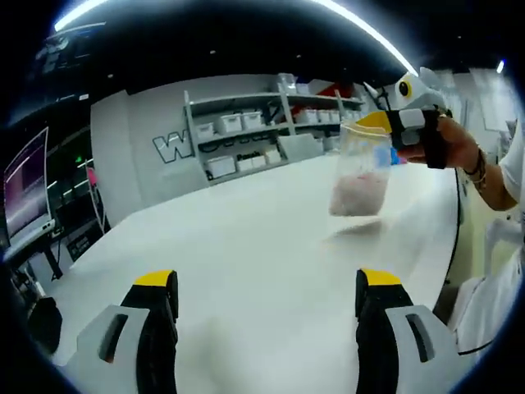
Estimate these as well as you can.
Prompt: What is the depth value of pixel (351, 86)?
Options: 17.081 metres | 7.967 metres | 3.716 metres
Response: 3.716 metres

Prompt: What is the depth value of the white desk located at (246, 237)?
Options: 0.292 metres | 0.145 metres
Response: 0.292 metres

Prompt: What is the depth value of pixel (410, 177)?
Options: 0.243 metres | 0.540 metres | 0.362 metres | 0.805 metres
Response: 0.362 metres

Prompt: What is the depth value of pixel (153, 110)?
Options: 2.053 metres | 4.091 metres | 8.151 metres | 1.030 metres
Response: 2.053 metres

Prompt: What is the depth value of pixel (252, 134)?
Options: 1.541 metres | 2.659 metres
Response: 2.659 metres

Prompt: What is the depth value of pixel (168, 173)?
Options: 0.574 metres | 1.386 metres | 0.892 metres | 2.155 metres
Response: 1.386 metres

